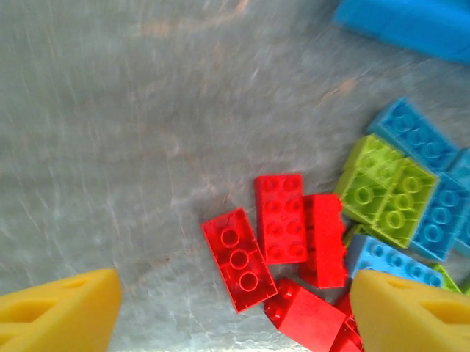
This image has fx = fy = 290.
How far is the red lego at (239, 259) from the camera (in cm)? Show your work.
Physical size ≈ 6.4 cm
Endpoints: (221, 215), (257, 303)
Apparent size = √((257 − 221)² + (303 − 215)²) = 95 px
Depth = focal length × physical size ÷ apparent size = 290 × 6.4 ÷ 95 = 19.5 cm
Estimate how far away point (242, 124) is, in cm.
23.1
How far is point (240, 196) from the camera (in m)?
0.22
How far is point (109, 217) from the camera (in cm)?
20.6
